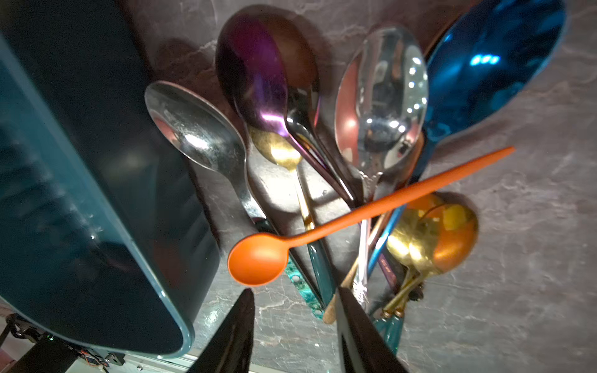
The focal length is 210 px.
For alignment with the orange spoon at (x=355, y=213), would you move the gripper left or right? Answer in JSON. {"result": "right"}
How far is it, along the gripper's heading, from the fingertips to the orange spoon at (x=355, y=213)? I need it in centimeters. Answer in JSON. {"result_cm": 4.3}
